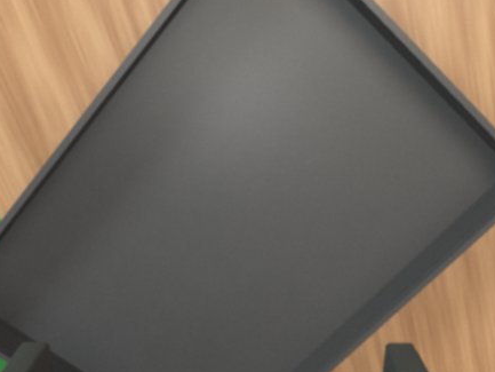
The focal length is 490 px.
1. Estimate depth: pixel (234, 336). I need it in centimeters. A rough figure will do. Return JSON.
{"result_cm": 27}
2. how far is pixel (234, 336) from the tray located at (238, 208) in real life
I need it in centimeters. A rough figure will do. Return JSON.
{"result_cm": 7}
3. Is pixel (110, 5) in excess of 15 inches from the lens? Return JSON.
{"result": false}
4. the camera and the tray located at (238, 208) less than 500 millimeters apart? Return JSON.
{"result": true}
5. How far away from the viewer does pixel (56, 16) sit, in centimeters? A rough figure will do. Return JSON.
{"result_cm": 22}
